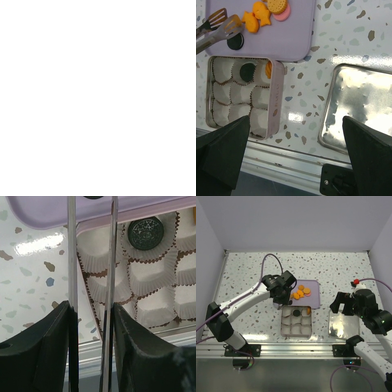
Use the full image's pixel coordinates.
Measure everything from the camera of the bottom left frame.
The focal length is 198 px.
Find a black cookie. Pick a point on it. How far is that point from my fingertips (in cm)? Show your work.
Where the fingertips would meet: at (91, 305), depth: about 14.8 cm
Black cookie: at (145, 233), depth: about 25.0 cm
Forward = object depth - fingertip depth = 25.0 - 14.8 = 10.2 cm
Right of the fingertips: about 6.3 cm
Down from the fingertips: about -7.4 cm
Straight-line distance = sqrt(forward^2 + right^2 + down^2) = sqrt(10.2^2 + 6.3^2 + (-7.4)^2) = 14.1 cm
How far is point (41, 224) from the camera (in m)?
0.254
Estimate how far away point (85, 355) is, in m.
0.370
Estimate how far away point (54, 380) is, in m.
0.094
